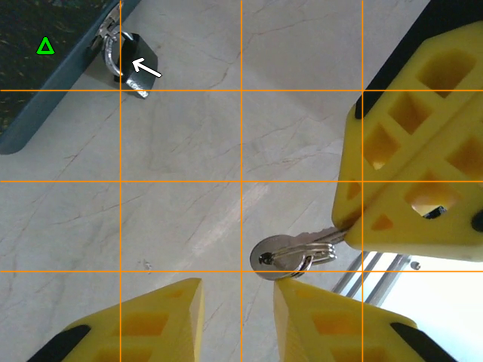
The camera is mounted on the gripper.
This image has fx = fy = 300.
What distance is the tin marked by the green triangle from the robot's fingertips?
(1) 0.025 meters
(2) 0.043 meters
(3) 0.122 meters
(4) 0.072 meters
(3) 0.122 meters
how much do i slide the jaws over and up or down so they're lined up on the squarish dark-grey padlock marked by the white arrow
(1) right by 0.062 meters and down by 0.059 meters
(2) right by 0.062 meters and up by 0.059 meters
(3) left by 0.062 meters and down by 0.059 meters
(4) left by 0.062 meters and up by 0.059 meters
(4) left by 0.062 meters and up by 0.059 meters
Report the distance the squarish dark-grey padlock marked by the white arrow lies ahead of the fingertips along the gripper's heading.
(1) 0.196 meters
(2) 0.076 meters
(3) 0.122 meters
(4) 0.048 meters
(3) 0.122 meters
